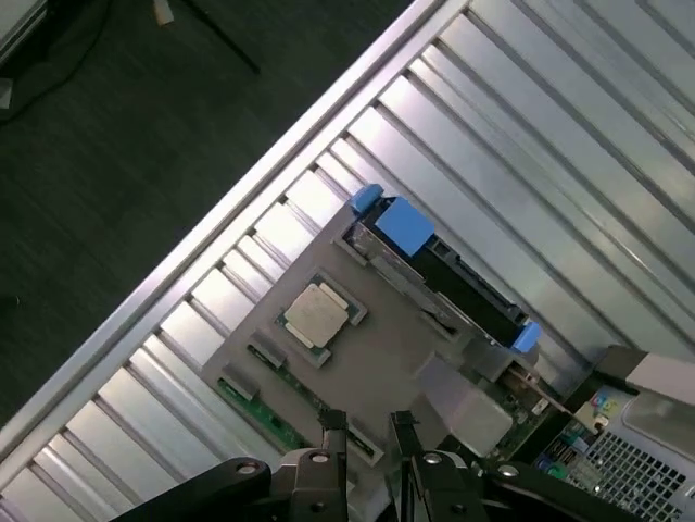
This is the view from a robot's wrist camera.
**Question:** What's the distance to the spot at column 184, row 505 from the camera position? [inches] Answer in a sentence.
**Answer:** The spot at column 184, row 505 is at a depth of 3 inches.

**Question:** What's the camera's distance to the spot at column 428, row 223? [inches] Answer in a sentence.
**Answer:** The depth of the spot at column 428, row 223 is 9 inches.

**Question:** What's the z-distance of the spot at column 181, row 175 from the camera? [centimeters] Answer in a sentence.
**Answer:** The camera is separated from the spot at column 181, row 175 by 122 centimeters.

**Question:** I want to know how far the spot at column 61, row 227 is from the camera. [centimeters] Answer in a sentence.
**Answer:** From the viewpoint of this photo, the spot at column 61, row 227 is 121 centimeters away.

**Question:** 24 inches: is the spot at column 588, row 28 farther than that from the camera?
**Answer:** No.

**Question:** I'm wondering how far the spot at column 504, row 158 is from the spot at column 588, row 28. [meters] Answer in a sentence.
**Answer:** The distance separating the spot at column 588, row 28 and the spot at column 504, row 158 is roughly 0.14 meters.

